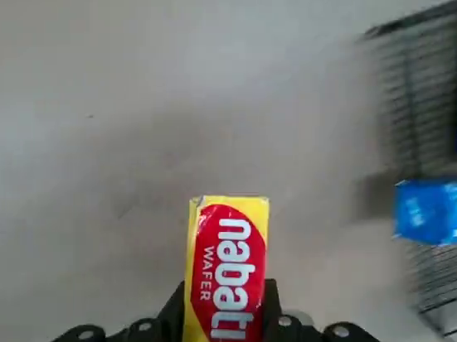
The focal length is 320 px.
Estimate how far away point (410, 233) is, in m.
0.324
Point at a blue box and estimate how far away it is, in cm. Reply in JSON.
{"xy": [438, 212], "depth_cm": 30.1}
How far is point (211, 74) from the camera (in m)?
0.353
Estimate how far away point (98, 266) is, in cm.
40.1
